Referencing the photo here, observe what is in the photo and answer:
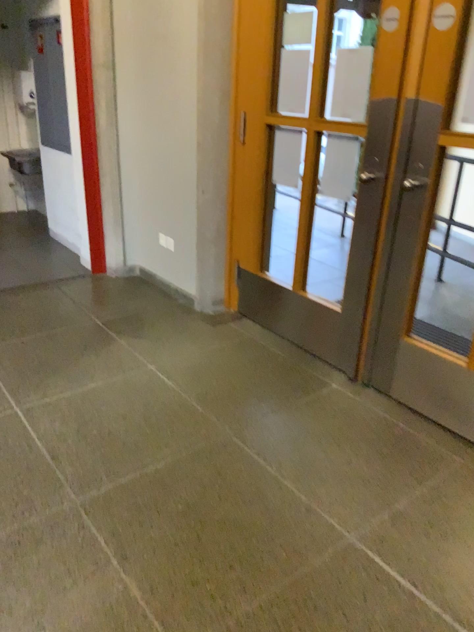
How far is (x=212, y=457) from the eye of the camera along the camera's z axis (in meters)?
2.11

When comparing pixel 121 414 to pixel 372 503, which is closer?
pixel 372 503

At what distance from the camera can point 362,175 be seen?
2406 millimetres

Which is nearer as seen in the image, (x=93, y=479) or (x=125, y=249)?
(x=93, y=479)

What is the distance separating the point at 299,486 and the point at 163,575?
61cm

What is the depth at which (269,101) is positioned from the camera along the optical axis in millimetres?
2812

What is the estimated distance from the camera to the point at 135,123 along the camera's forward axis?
145 inches

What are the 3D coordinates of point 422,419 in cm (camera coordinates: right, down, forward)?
(85, 50, 240)

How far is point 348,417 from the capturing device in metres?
2.40

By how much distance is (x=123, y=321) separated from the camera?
3.28 m

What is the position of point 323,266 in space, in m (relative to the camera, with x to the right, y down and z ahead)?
(0.70, -0.34, 4.23)

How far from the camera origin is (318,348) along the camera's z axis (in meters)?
2.88

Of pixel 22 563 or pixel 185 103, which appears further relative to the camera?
pixel 185 103

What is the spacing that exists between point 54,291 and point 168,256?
827mm

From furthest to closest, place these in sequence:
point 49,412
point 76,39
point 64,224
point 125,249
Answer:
point 64,224 → point 125,249 → point 76,39 → point 49,412

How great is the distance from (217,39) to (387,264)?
1.54m

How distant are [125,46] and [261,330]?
2101 mm

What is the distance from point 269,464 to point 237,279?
4.97ft

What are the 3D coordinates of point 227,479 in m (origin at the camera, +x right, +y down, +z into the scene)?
(-0.03, 0.64, 2.00)

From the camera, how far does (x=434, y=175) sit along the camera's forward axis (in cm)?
214

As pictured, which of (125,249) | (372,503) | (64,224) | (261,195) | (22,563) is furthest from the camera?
(64,224)

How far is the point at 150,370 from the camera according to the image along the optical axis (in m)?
2.72

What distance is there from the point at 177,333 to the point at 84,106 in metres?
1.74
